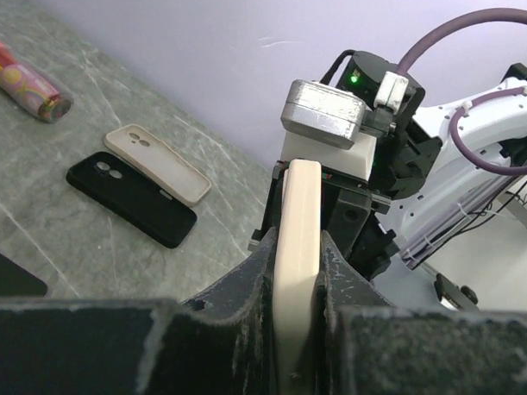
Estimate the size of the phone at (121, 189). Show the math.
Actual span ≈ 15.4 cm
Endpoints: (80, 162), (188, 233)
Apparent span = √((188 − 80)² + (233 − 162)²) = 129 px
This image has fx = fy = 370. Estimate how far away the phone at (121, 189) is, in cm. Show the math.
Distance = focal length × actual span / apparent span = 370 × 15.4 / 129 = 44.2 cm
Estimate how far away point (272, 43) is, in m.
0.704
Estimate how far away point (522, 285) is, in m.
1.221
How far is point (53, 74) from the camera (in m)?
0.537
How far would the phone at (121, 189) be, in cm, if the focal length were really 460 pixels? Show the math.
Distance = focal length × actual span / apparent span = 460 × 15.4 / 129 = 54.9 cm
